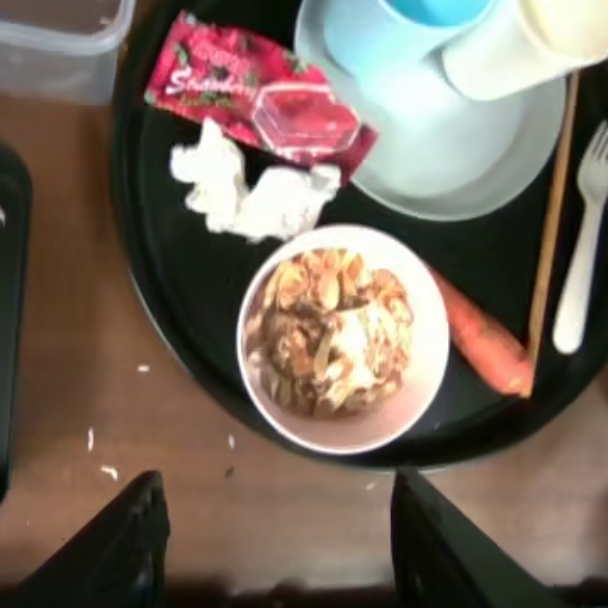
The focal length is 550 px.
Prompt: Which object, the red wrapper at pixel x=231, y=78 or the chopstick, has more distance to the camera?
Response: The chopstick

Prompt: Estimate the actual length of the red wrapper at pixel x=231, y=78. I need it in millimeters.
Response: 128 mm

Prompt: From this photo, how wide is the red wrapper at pixel x=231, y=78 in millimeters?
Response: 55 mm

Prompt: Work out how far the carrot at pixel x=495, y=354 is from the white fork at pixel x=600, y=157. I need it in millimeters.
Response: 170 mm

